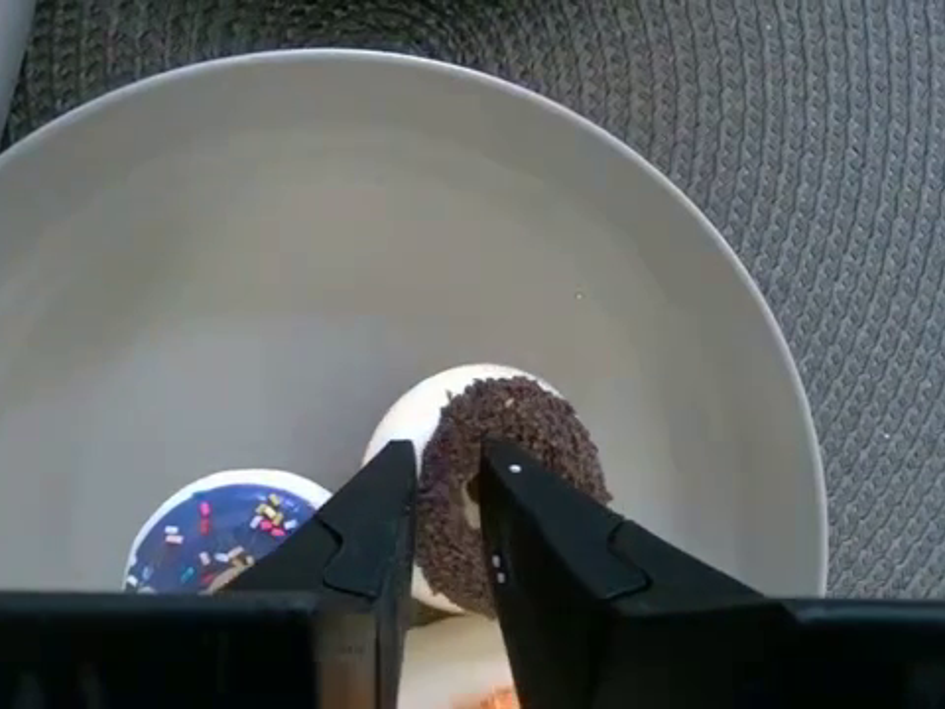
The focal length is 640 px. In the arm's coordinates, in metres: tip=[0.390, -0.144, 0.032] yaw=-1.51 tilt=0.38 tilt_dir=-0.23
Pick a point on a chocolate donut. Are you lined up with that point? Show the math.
Chocolate donut: at (540, 428)
Where the gripper would land: (448, 471)
Offset right in the picture ≈ 0.017 m
Offset up in the picture ≈ 0.007 m
Picture right, in the arm's axes = (cos(yaw), sin(yaw)) = (cos(-1.51), sin(-1.51)) = (0.061, -0.998)
Picture up, in the arm's axes = (-sin(yaw), cos(yaw)) = (0.998, 0.061)
Move = offset right × picture right + offset up × picture up = 0.017 × (0.061, -0.998) + 0.007 × (0.998, 0.061) = (0.008, -0.017) m
Goal = tip + move = (0.390, -0.144) + (0.008, -0.017) = (0.398, -0.161) m
Distance to move = √(0.008² + (-0.017)²) = 0.019 m
Lined up (within 0.02 m)? 0.019 < 0.02, so yes
